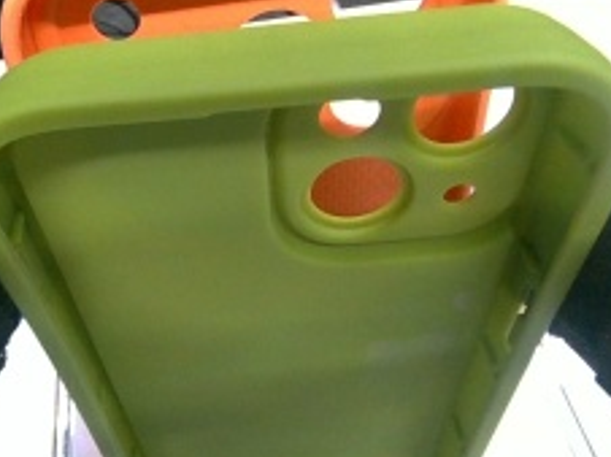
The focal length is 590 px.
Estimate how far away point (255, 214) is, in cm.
7.6
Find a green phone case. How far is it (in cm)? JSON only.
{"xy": [277, 333], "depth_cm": 9.2}
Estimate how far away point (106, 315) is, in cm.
8.8
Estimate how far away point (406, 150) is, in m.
0.071
